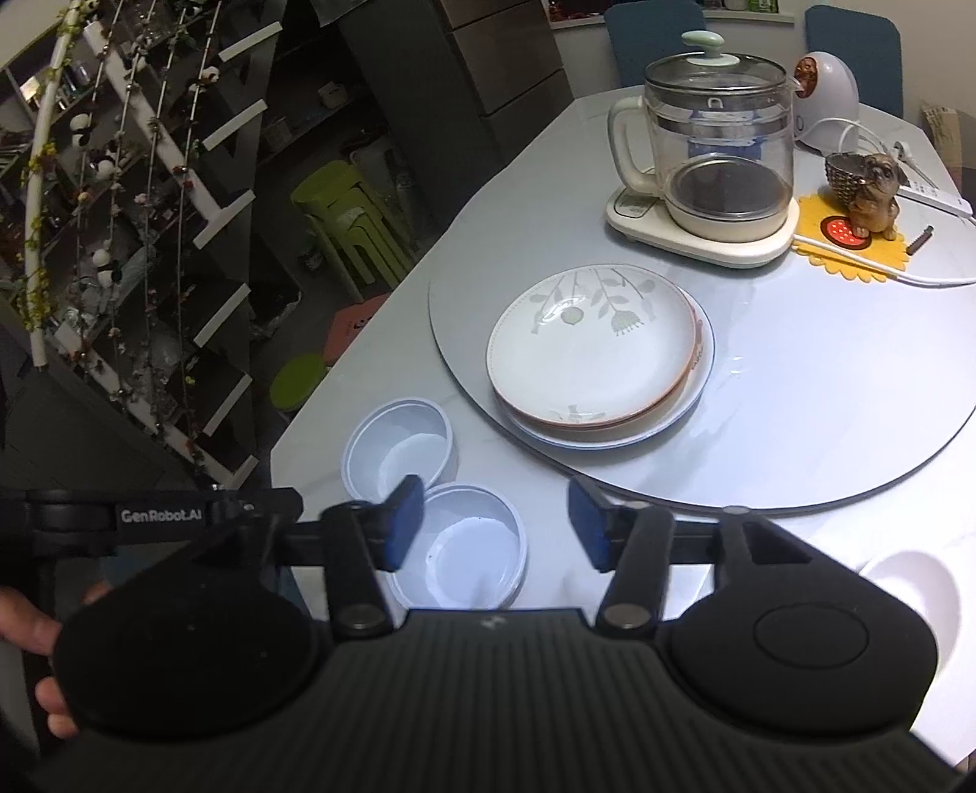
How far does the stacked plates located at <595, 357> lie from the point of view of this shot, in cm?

approx. 39.9cm

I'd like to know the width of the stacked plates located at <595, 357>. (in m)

approx. 0.197m

